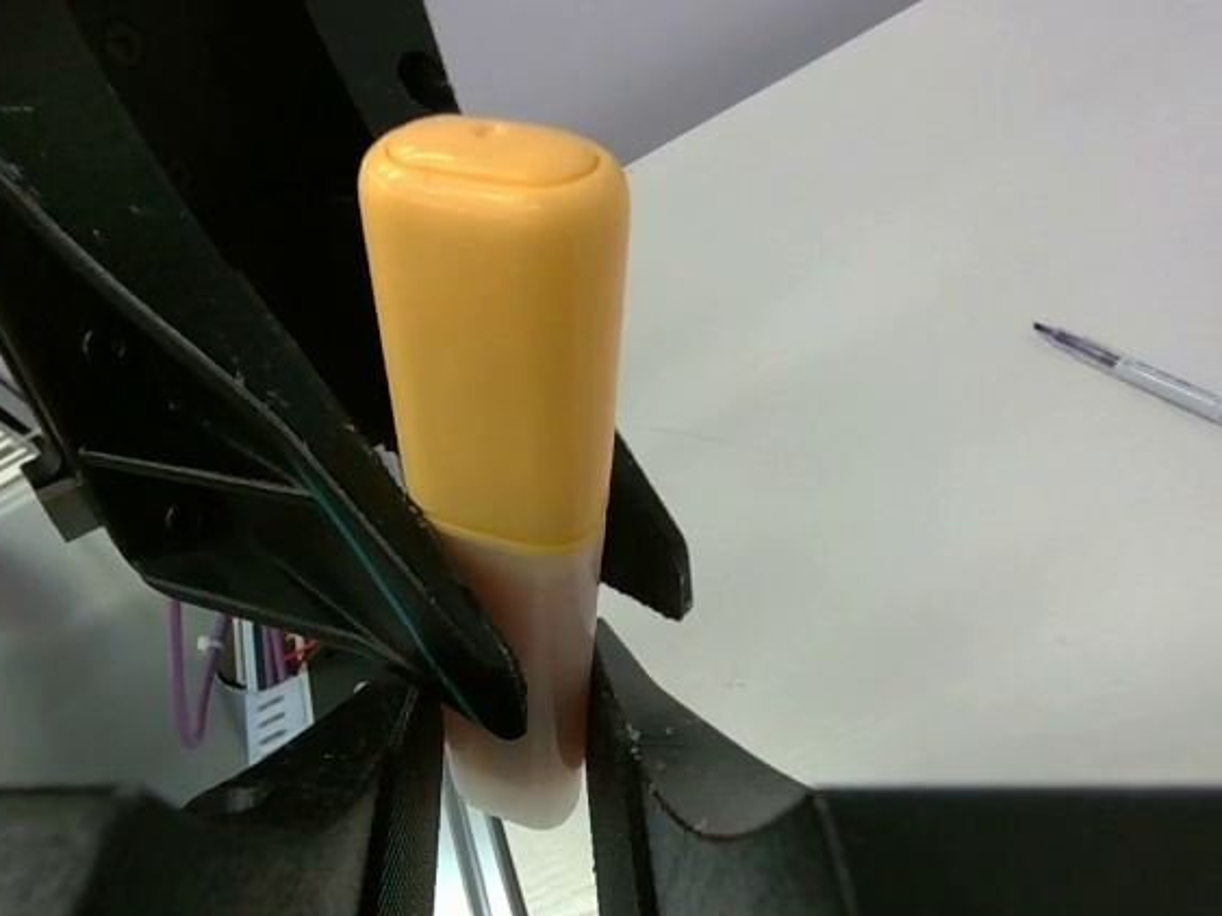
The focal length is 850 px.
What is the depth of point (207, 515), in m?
0.14
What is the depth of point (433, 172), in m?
0.07
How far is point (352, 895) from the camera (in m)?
0.06
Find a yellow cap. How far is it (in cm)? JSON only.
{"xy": [495, 222], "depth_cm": 6.4}
